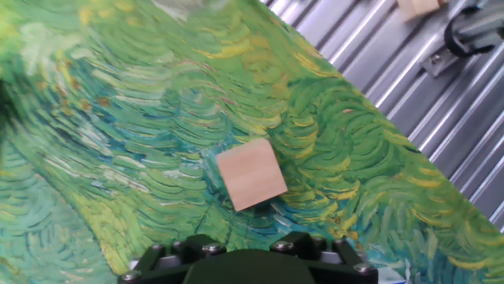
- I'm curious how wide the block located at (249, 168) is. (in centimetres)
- ~6.0 cm
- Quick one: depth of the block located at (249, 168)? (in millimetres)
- ~378 mm
